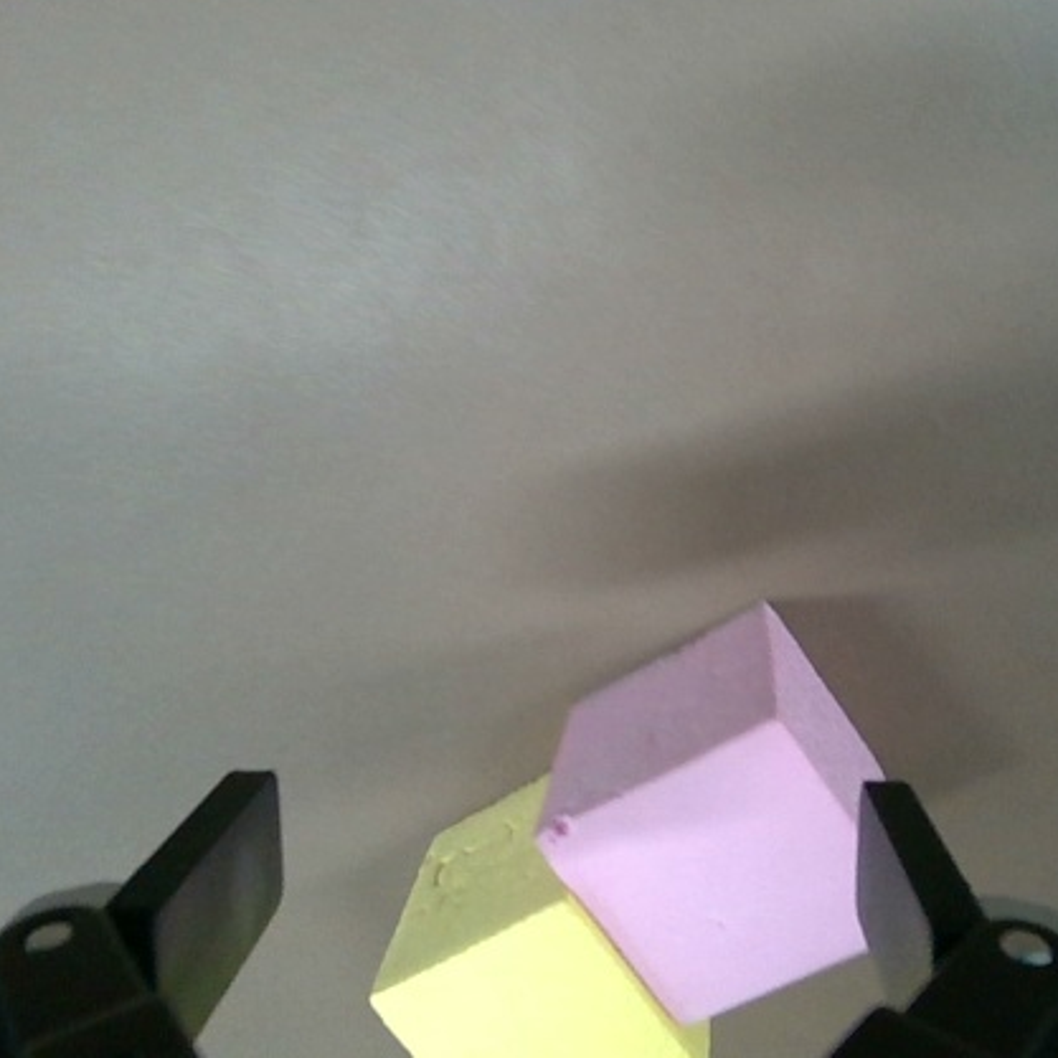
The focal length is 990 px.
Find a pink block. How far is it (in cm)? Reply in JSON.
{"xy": [711, 772], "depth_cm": 20.7}
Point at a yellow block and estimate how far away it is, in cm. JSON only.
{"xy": [498, 967], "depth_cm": 22.2}
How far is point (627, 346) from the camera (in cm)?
24.5
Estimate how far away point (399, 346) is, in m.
0.250
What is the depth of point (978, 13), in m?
0.219
